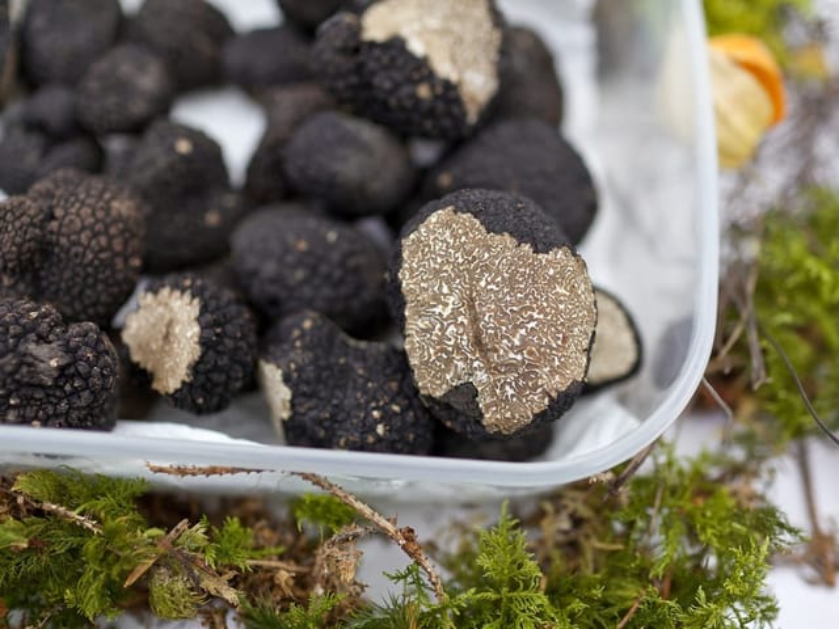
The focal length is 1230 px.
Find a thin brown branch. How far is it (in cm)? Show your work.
Pixel: (386, 528)
Edges: (295, 472), (446, 596)
Apparent size = √((446 - 295)² + (596 - 472)²) = 195 px
Physical size ≈ 4.0 cm
Distance = focal length · physical size / apparent size = 1230 · 4.0 / 195 = 25.2 cm
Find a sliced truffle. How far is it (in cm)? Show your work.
Pixel: (493, 313)
Edges: (464, 190), (522, 431)
Apparent size = √((522 - 464)² + (431 - 190)²) = 248 px
Physical size ≈ 5.1 cm
Distance = focal length · physical size / apparent size = 1230 · 5.1 / 248 = 25.3 cm
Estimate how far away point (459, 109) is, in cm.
29.1
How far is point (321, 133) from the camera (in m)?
0.292
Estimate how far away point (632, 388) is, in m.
0.294
